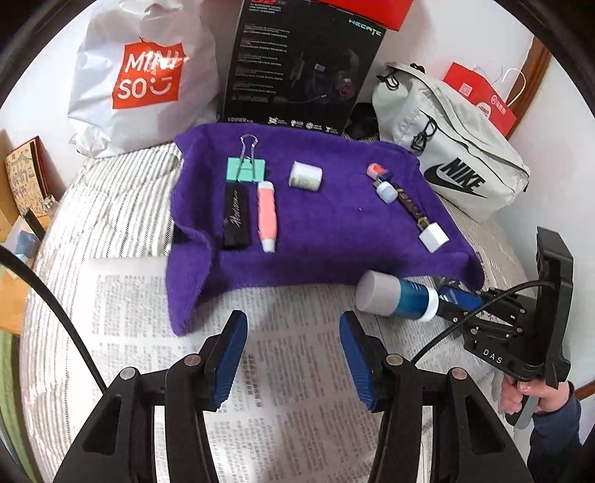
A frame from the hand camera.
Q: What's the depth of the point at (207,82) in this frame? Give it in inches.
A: Its depth is about 8.7 inches.
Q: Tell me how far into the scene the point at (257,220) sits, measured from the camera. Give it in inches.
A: Close to 8.5 inches.
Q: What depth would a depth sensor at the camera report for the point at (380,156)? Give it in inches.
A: Estimated at 12.6 inches.
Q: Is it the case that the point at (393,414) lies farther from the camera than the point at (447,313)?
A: No.
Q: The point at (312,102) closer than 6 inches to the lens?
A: No.
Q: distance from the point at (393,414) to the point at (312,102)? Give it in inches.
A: ~15.2 inches
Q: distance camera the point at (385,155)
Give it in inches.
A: It's roughly 12.6 inches from the lens.
